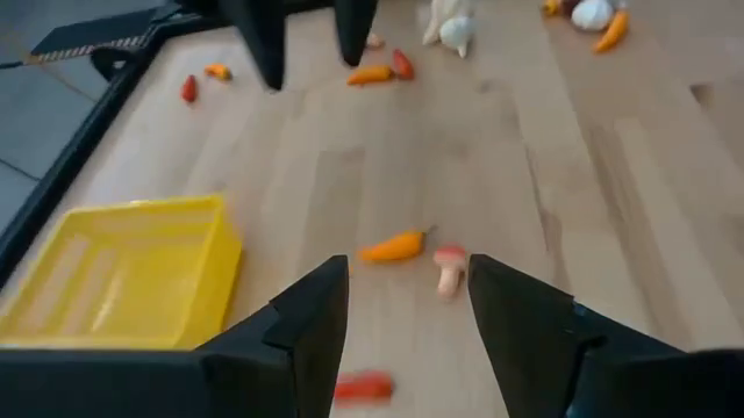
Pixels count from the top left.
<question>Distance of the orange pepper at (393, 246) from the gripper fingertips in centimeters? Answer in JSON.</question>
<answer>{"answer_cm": 17.1}</answer>
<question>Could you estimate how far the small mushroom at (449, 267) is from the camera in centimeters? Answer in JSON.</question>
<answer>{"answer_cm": 25.8}</answer>
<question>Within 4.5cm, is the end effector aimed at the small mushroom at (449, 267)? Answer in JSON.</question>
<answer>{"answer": false}</answer>
